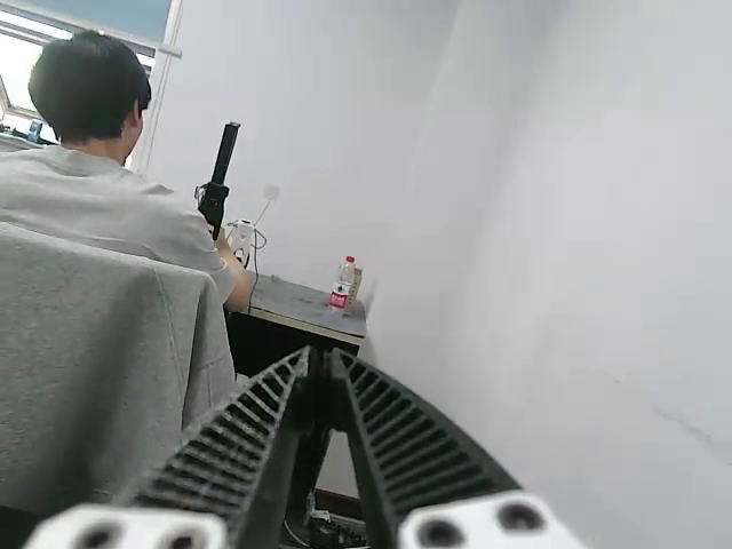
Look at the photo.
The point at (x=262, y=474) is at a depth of 0.091 m.
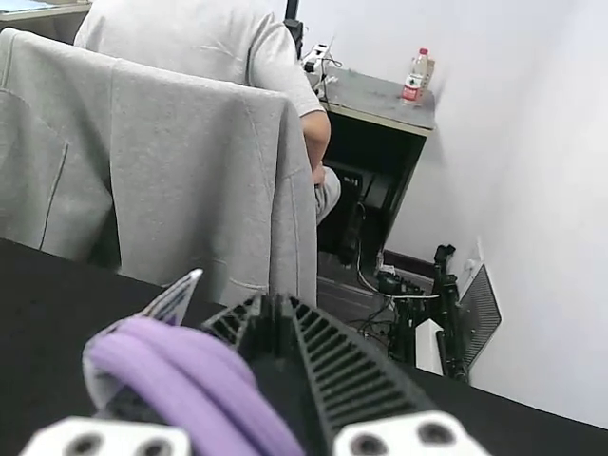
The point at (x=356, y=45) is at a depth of 1.646 m.
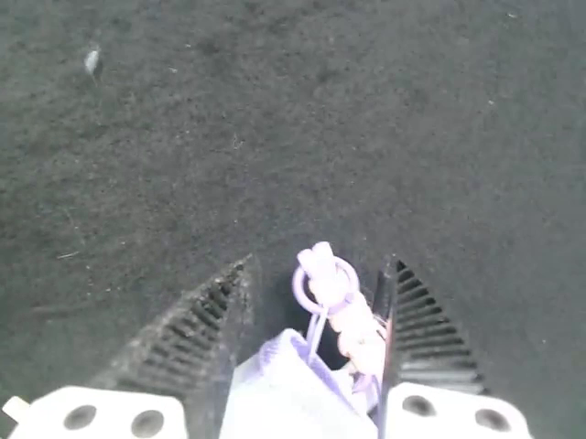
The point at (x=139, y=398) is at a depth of 0.077 m.
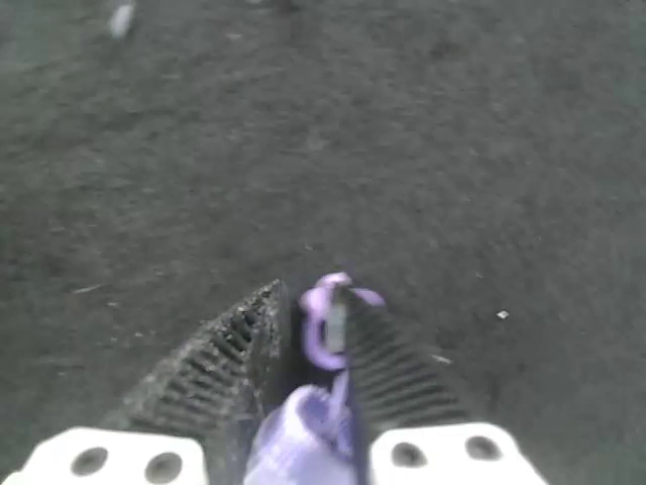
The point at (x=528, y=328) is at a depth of 0.162 m.
